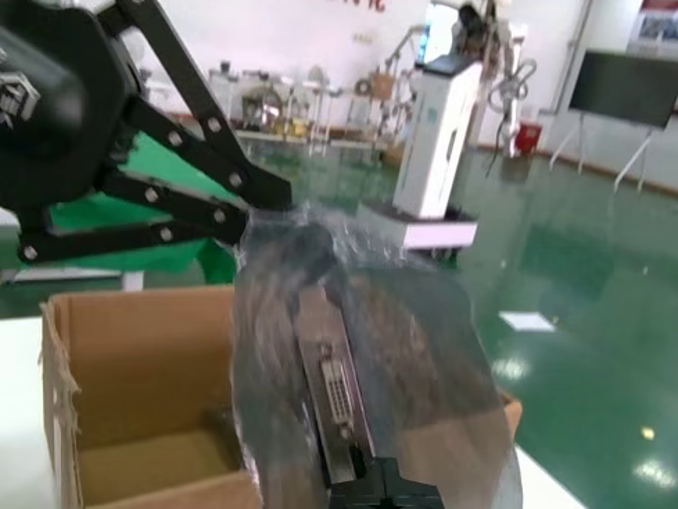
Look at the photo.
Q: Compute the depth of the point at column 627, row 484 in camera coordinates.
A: 1.70 m
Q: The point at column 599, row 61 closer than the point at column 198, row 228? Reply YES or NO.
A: NO
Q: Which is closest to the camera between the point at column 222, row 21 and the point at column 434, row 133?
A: The point at column 434, row 133
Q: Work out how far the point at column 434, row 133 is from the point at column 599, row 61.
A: 4.28 m
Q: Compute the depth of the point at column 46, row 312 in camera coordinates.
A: 0.43 m
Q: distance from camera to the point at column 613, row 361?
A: 2.49 m
